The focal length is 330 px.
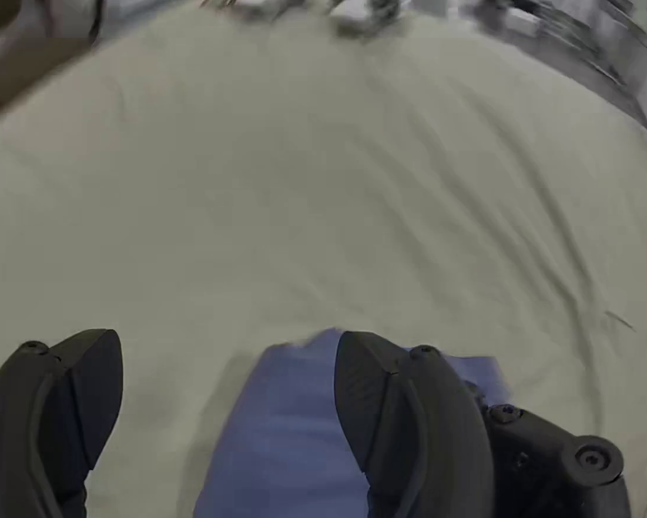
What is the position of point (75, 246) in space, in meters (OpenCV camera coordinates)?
(-0.257, -0.003, 0.285)

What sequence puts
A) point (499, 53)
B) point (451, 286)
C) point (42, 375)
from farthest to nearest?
point (499, 53) > point (451, 286) > point (42, 375)

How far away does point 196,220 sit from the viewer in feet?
1.067

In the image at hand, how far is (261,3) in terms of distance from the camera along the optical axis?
1.850 ft

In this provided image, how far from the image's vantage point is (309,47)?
550 millimetres

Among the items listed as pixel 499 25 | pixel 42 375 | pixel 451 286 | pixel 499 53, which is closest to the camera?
pixel 42 375

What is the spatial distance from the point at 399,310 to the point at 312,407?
0.115m

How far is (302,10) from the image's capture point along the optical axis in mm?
660

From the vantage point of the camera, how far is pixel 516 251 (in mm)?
357

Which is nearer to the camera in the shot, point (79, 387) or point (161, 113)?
point (79, 387)

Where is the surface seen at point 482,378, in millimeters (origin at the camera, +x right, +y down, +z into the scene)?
(146, 110, 278)

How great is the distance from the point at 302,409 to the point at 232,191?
23.4 centimetres

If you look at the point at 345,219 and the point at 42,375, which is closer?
the point at 42,375

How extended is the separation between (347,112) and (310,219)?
20.1cm

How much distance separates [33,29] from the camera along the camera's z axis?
0.659 metres

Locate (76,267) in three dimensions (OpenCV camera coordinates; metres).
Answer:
(-0.245, 0.019, 0.275)

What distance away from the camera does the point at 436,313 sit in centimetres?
30.9

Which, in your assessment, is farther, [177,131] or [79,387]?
[177,131]

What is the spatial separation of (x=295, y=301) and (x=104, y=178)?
0.275 metres

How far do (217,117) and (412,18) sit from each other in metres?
0.654

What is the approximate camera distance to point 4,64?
558 mm

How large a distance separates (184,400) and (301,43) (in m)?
0.622

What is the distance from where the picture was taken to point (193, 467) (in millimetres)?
217
